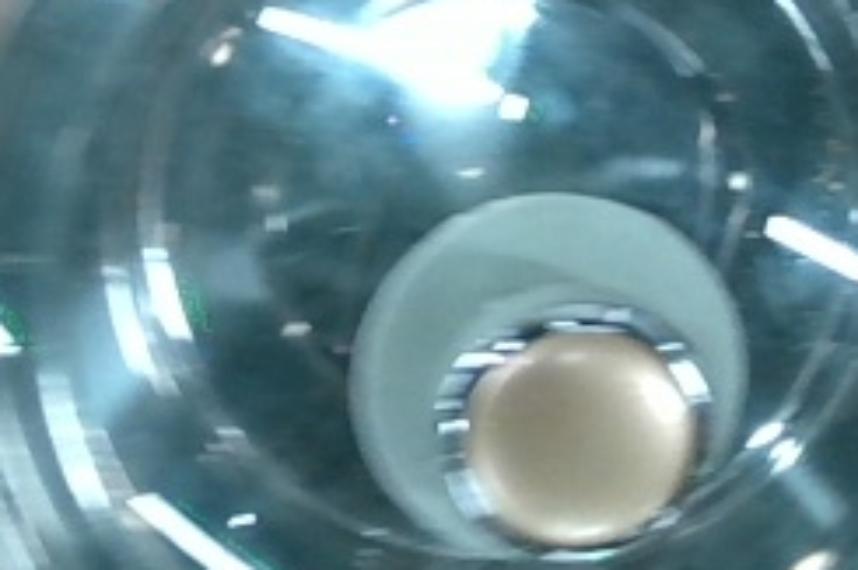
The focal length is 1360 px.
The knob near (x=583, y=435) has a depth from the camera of 8.4 inches.
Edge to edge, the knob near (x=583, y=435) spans 1.4 inches.
